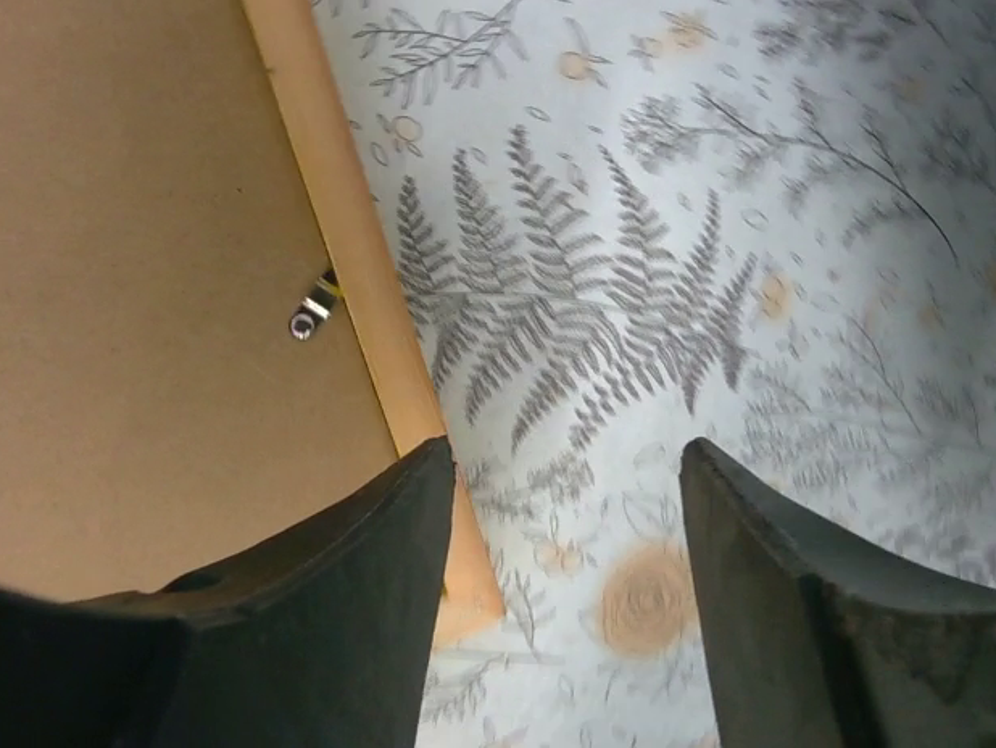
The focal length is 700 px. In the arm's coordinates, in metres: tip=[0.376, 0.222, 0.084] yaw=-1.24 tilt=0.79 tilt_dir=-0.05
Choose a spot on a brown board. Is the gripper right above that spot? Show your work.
Brown board: at (118, 429)
Going straight down, the gripper lands at: (482, 391)
Error right in the image ≈ -0.099 m
Error up in the image ≈ -0.002 m
Image right, in the arm's axes = (cos(yaw), sin(yaw)) = (cos(-1.24), sin(-1.24)) = (0.325, -0.946)
Image up, in the arm's axes = (-sin(yaw), cos(yaw)) = (0.946, 0.325)
Move = error right × image right + error up × image up = -0.099 × (0.325, -0.946) + (-0.002) × (0.946, 0.325) = (-0.034, 0.093) m
New position = tip + move = (0.376, 0.222) + (-0.034, 0.093) = (0.342, 0.315) m
Distance to move = √((-0.034)² + 0.093²) = 0.099 m
Lined up (within 0.02 m)? 0.099 ≥ 0.02, so no
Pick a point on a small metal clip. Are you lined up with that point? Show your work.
Small metal clip: at (323, 297)
Going straight down, the gripper lands at: (482, 391)
Error right in the image ≈ -0.046 m
Error up in the image ≈ 0.032 m
Image right, in the arm's axes = (cos(yaw), sin(yaw)) = (cos(-1.24), sin(-1.24)) = (0.325, -0.946)
Image up, in the arm's axes = (-sin(yaw), cos(yaw)) = (0.946, 0.325)
Move = error right × image right + error up × image up = -0.046 × (0.325, -0.946) + 0.032 × (0.946, 0.325) = (0.015, 0.054) m
New position = tip + move = (0.376, 0.222) + (0.015, 0.054) = (0.391, 0.276) m
Distance to move = √(0.015² + 0.054²) = 0.056 m
Lined up (within 0.02 m)? 0.056 ≥ 0.02, so no
